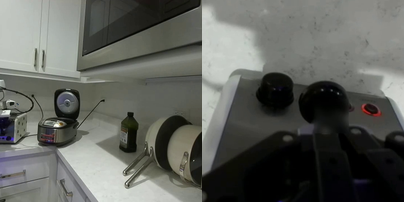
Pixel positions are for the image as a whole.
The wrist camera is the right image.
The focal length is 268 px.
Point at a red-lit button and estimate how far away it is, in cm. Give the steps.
Location: (371, 109)
Opposite edges: (361, 107), (381, 112)
Span in the image = sqrt((381 - 361)**2 + (112 - 107)**2) = 21 px
Actual span ~ 1.6 cm
Distance from the camera = focal length * actual span / span in the image = 268 * 1.6 / 21 = 20.4 cm
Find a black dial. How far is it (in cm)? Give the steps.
Location: (276, 90)
Opposite edges: (260, 84), (293, 97)
Span in the image = sqrt((293 - 260)**2 + (97 - 84)**2) = 35 px
Actual span ~ 2.7 cm
Distance from the camera = focal length * actual span / span in the image = 268 * 2.7 / 35 = 20.7 cm
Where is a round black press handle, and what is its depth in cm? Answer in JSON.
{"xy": [324, 95], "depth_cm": 16.8}
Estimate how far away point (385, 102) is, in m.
0.23
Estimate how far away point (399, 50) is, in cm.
23.6
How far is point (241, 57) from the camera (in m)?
0.25
